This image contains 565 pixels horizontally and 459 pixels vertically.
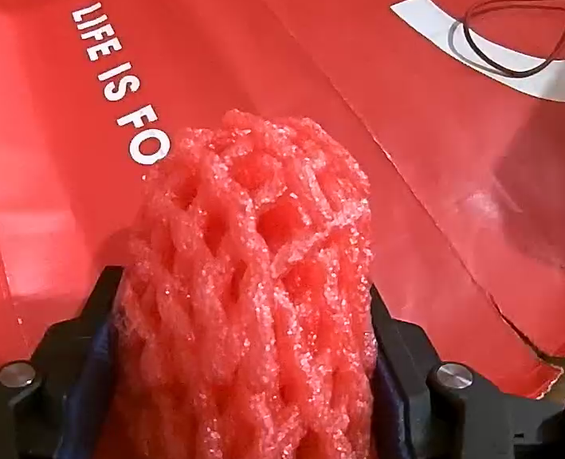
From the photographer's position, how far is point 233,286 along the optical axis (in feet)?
0.261

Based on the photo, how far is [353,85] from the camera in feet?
0.513

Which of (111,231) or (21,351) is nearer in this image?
(21,351)

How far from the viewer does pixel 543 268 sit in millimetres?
132

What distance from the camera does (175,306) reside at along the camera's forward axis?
80mm

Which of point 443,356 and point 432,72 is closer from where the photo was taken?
point 443,356

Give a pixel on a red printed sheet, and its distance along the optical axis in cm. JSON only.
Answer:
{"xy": [276, 93], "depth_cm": 15.4}

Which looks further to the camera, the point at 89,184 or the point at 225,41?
the point at 225,41

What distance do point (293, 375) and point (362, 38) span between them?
0.130m

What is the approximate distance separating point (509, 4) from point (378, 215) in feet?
0.390

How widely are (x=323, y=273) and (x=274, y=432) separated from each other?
28 mm

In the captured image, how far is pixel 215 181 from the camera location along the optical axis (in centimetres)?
8.2

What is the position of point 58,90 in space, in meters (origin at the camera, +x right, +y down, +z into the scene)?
(-0.079, -0.048, 0.155)

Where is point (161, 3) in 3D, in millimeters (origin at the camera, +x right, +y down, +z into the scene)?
(-46, -87, 171)

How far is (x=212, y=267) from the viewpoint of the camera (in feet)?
0.260

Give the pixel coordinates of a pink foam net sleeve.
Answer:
(253,307)

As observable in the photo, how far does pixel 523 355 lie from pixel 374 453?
2.51 inches

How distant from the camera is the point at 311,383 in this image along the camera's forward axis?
75 millimetres

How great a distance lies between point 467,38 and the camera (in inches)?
6.53
